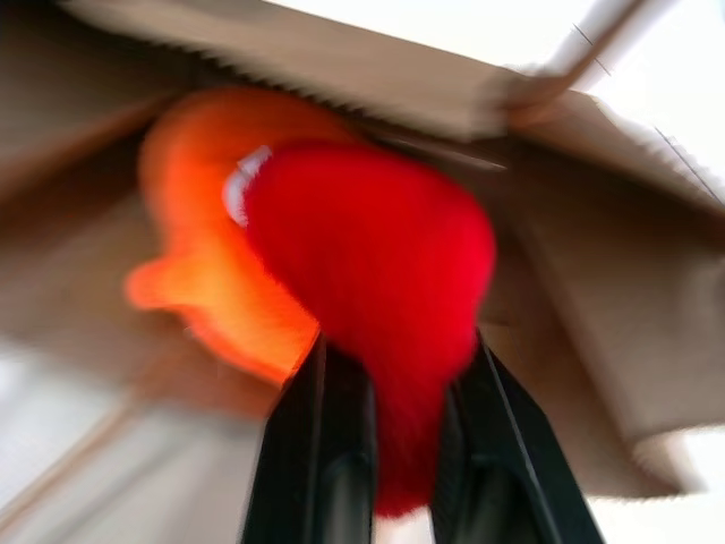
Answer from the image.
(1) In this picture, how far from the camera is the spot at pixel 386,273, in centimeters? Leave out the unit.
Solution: 6.6
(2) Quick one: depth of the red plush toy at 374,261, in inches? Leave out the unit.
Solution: 2.7
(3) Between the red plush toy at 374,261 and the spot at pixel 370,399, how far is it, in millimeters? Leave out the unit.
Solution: 20
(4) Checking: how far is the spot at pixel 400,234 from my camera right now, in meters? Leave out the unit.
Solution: 0.070
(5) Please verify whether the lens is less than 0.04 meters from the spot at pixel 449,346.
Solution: nope
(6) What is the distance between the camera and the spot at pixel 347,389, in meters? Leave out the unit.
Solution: 0.061
